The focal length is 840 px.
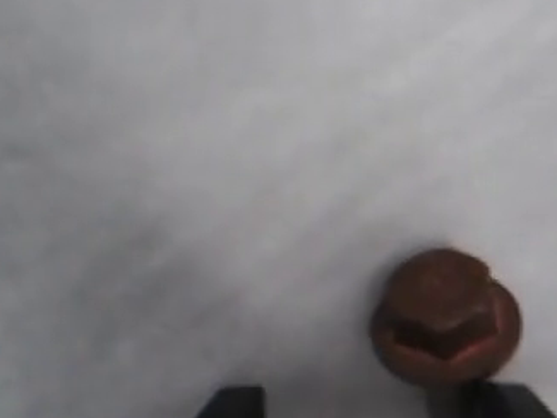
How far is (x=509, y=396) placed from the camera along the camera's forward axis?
0.351ft

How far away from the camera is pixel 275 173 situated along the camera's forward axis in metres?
0.107

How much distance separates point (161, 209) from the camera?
0.106 metres

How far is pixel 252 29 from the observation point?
0.097 meters

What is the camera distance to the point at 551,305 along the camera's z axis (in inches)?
5.07

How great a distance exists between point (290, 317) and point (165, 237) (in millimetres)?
22

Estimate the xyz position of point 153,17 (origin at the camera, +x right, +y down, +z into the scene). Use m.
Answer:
(-0.013, -0.021, 0.094)

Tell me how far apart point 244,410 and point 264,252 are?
2.0 centimetres

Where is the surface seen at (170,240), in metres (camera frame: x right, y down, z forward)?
(-0.014, 0.004, 0.109)

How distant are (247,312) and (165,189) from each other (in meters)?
0.022

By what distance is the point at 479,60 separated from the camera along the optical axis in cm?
10.5

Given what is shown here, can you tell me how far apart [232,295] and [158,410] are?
2.1 centimetres

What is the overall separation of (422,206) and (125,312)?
1.64 inches

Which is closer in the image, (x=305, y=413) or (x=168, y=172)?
(x=168, y=172)

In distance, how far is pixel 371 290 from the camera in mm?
119

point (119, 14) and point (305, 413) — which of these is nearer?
point (119, 14)

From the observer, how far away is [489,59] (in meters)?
0.105

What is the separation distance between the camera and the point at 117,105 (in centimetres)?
9.8

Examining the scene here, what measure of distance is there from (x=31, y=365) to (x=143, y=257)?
2.1 cm

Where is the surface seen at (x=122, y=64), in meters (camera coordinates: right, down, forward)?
(-0.017, -0.016, 0.096)
